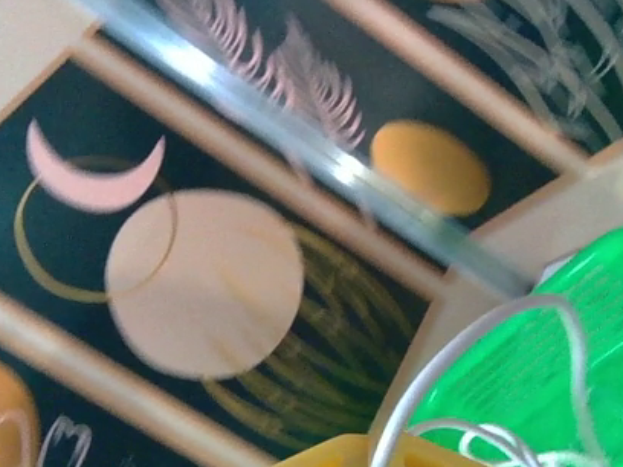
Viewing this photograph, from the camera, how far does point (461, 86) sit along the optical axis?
0.679 meters

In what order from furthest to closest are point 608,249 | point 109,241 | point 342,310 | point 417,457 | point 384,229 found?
1. point 384,229
2. point 342,310
3. point 109,241
4. point 608,249
5. point 417,457

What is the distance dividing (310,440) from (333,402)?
0.057 m

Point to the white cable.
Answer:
[471,330]

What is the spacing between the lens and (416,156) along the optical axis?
0.818 metres

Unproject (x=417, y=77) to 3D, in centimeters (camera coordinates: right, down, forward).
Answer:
(12.5, -18.3, 70.3)

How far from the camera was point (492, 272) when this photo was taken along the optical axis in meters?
0.905

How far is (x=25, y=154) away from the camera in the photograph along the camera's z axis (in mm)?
778

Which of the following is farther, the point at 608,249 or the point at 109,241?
the point at 109,241

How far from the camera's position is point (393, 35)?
0.672 metres

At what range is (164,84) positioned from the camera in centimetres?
86.6

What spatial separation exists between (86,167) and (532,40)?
55.9 centimetres

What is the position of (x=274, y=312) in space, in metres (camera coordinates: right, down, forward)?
(-0.048, 0.105, 0.810)

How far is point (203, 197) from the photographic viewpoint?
833 millimetres

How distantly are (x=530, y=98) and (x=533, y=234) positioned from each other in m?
0.242

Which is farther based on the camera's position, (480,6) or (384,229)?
(384,229)

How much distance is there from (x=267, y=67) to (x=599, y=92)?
0.429m

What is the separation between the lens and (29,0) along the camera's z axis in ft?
2.770
